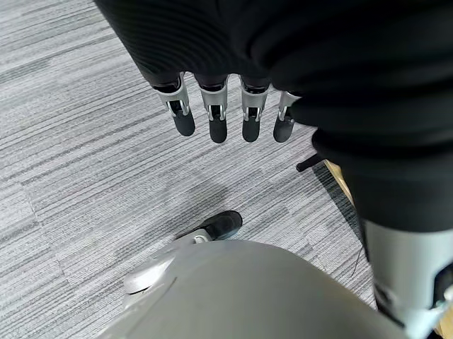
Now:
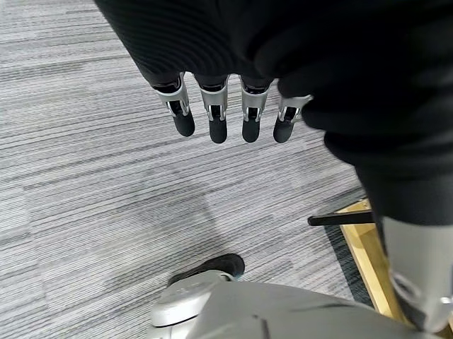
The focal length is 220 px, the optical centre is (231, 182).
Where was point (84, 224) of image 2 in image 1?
[84, 205]
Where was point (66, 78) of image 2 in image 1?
[36, 77]
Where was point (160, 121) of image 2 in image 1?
[133, 100]
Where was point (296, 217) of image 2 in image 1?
[284, 166]
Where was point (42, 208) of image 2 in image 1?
[43, 198]
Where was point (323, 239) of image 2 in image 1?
[315, 182]
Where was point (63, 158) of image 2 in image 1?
[50, 150]
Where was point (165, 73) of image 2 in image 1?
on the gripper
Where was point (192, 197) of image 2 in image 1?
[179, 165]
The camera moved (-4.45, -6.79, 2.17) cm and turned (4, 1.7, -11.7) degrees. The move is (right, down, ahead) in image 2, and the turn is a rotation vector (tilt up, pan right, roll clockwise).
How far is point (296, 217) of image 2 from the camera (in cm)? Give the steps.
In image 1: (284, 166)
Lens distortion: small
Without the rotation = (284, 166) rotated by (-4, -1.7, 11.7) degrees = (278, 192)
Parallax in y = 192 − 217 = -25 px
Pixels from centre = 192 − 182 = 10 px
Depth = (focal length × move down − pixels from centre × move ahead) / parallax = (220 × (-6.79) − 10 × 2.17) / (-25) = (-1493.8 − 21.7) / (-25) = -1515.5 / (-25) = 60.6 cm
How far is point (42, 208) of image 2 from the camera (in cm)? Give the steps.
In image 1: (43, 198)
Lens distortion: small
Without the rotation = (43, 198) rotated by (-4, -1.7, 11.7) degrees = (30, 174)
Parallax in y = 174 − 208 = -34 px
Pixels from centre = 174 − 182 = -8 px
Depth = (focal length × move down − pixels from centre × move ahead) / parallax = (220 × (-6.79) − (-8) × 2.17) / (-34) = (-1493.8 − (-17.36)) / (-34) = -1476.44 / (-34) = 43.4 cm
